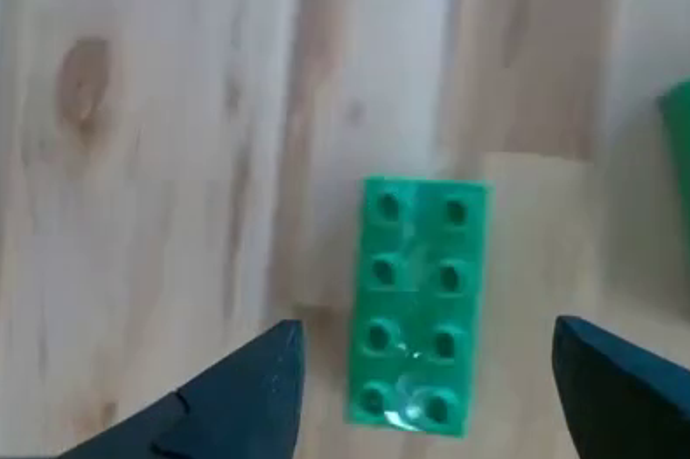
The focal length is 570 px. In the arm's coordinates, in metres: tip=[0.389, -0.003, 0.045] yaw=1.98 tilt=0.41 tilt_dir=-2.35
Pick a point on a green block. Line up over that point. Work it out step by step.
Green block: pixel (416, 328)
Where the gripper would land: (444, 321)
Offset right in the picture ~ -0.007 m
Offset up in the picture ~ -0.002 m
Picture right, in the arm's axes = (cos(yaw), sin(yaw)) = (cos(1.98), sin(1.98)) = (-0.398, 0.917)
Picture up, in the arm's axes = (-sin(yaw), cos(yaw)) = (-0.917, -0.398)
Move = offset right * picture right + offset up * picture up = -0.007 * (-0.398, 0.917) + (-0.002) * (-0.917, -0.398) = (0.005, -0.006) m
Target = tip + move = (0.389, -0.003) + (0.005, -0.006) = (0.394, -0.009) m
Length of the move = sqrt(0.005**2 + (-0.006)**2) = 0.008 m
Already lined up (within 0.02 m)? 0.008 < 0.02, so yes
